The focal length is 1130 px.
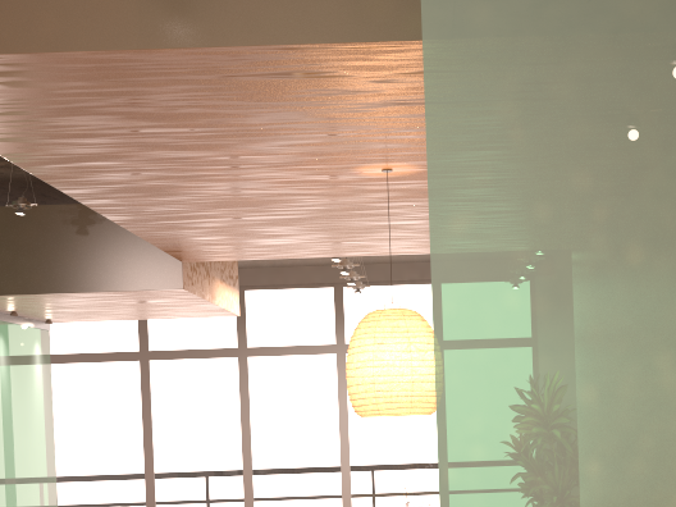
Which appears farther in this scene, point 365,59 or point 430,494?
point 430,494

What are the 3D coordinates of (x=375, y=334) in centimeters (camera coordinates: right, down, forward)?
(15, 33, 461)

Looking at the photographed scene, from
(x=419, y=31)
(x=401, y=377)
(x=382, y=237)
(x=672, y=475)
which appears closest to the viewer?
(x=672, y=475)

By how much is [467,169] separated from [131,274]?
18.7 ft

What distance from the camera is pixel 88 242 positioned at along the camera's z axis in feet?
25.0

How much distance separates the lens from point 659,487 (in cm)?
199

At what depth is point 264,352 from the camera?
11.9 metres

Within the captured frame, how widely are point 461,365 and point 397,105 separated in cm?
195

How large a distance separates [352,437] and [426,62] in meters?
9.80

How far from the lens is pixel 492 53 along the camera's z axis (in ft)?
6.96

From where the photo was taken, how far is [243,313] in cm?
1193

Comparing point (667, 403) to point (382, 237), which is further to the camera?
point (382, 237)

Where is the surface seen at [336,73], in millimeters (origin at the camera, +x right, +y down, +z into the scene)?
(1, -526, 3514)

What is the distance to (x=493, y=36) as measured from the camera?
213cm

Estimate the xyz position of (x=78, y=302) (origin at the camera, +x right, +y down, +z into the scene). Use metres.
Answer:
(-1.81, 0.36, 8.19)

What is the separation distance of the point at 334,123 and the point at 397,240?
276 cm

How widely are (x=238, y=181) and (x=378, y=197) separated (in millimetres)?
756

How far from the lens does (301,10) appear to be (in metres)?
3.26

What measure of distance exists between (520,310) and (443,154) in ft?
1.04

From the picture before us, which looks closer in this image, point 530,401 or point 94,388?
point 530,401

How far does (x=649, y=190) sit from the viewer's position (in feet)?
6.77

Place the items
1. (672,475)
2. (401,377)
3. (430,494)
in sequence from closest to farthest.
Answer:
(672,475) < (401,377) < (430,494)

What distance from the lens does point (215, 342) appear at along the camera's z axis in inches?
469
